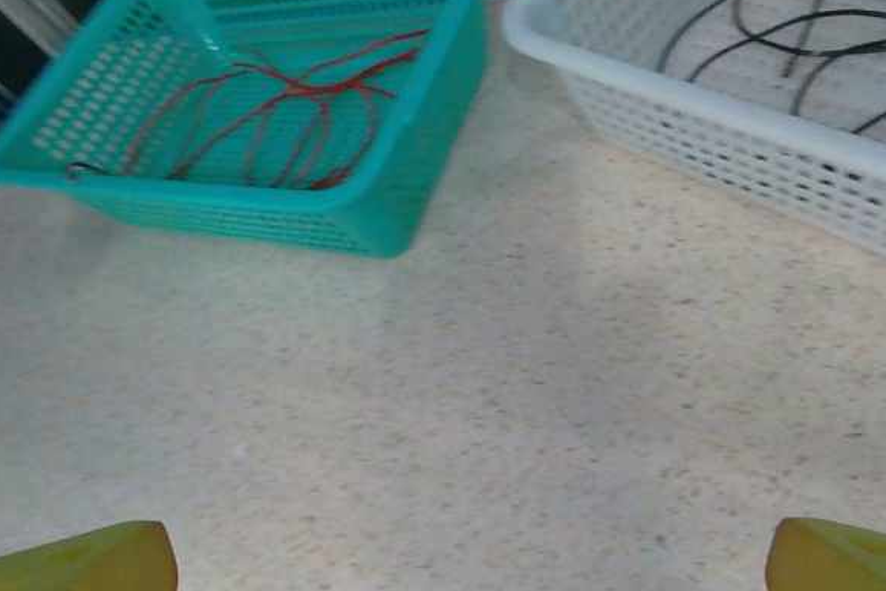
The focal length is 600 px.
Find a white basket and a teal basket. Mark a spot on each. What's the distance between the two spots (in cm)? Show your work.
White basket: pixel (599, 17), depth: about 36.4 cm
Teal basket: pixel (184, 16), depth: about 55.0 cm
Difference across the image: about 35.5 cm
Depth difference = 55.0 - 36.4 = 18.6 cm
Straight-line distance = sqrt(difference across the image^2 + depth difference^2) = sqrt(35.5^2 + 18.6^2) = 40.1 cm
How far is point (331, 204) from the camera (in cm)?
30.5
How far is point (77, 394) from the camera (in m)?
0.446
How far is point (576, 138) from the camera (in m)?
0.409
